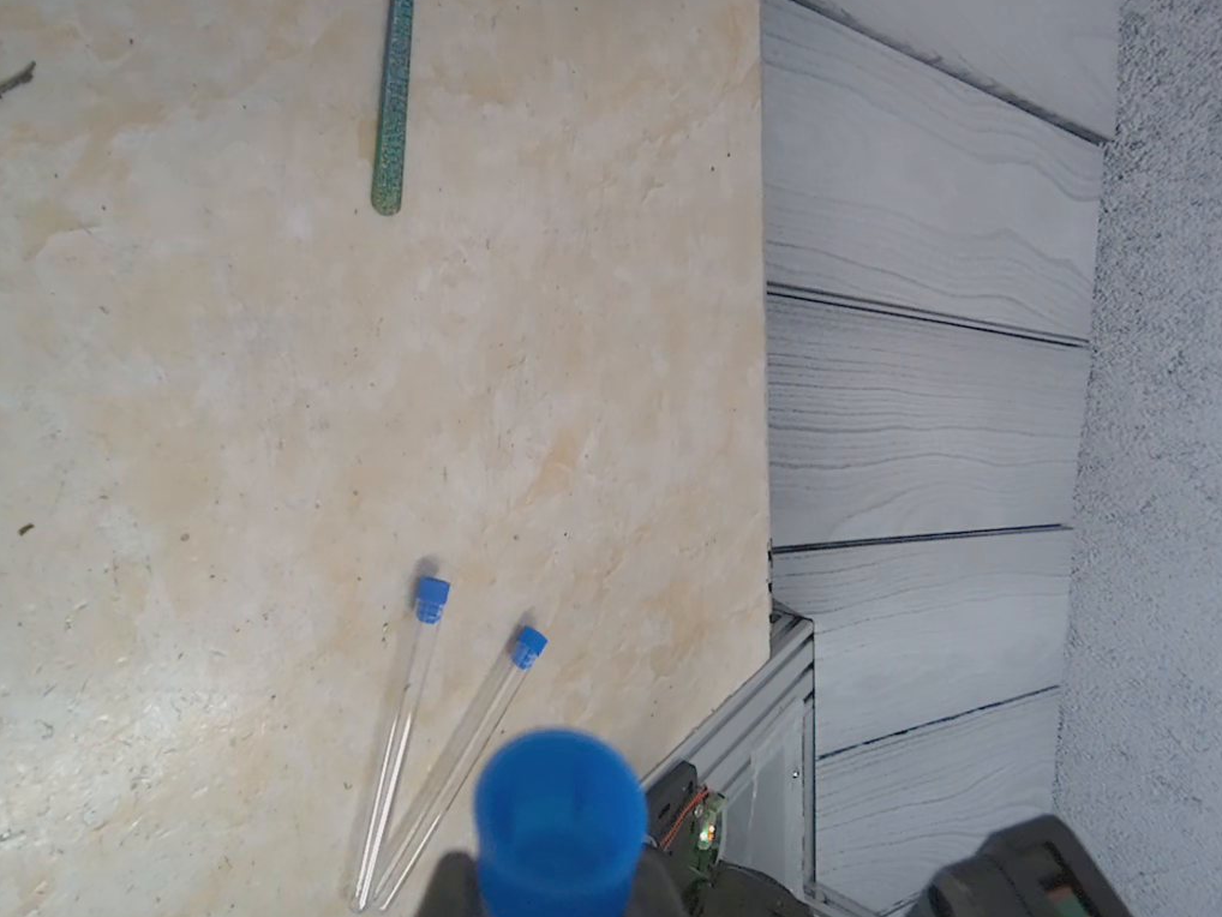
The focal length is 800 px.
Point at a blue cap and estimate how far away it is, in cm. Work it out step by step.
Location: (556, 797)
Edge pixels: (479, 852), (640, 852)
Apparent size = 640 - 479 = 161 px
True size ~ 1.5 cm
Distance = focal length * true size / apparent size = 800 * 1.5 / 161 = 7.5 cm
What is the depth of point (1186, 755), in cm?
59.7
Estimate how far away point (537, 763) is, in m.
0.075
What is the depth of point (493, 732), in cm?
47.3
